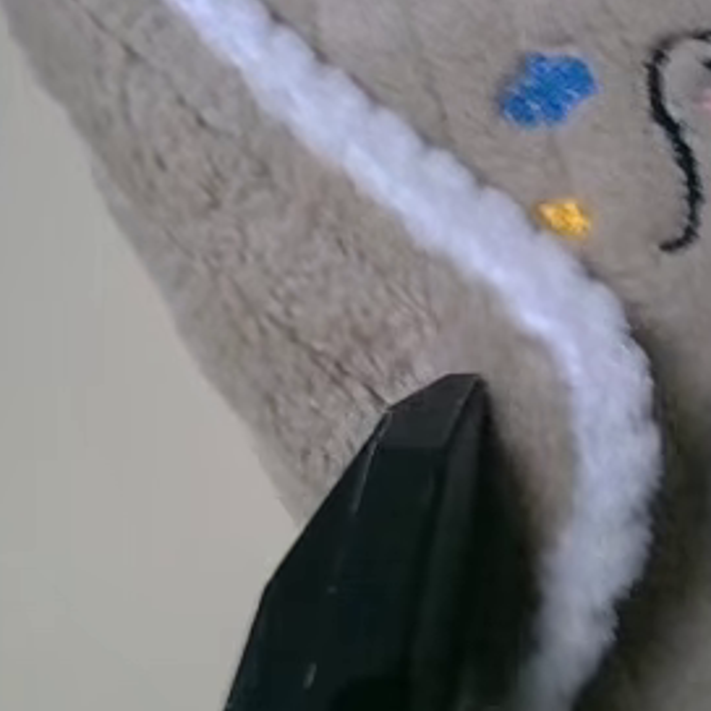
To be placed on the white edging at (x=461, y=218), does the small embroidered motif at (x=542, y=95) have to go down or up in the frame?
a. down
b. up
a.
At a 0.95 inches opening, is the small embroidered motif at (x=542, y=95) too wide for the gripper fingers?
a. Yes
b. No
b.
Horizontal centring check: should the small embroidered motif at (x=542, y=95) move left or right, with the camera held still?
a. left
b. right
a.
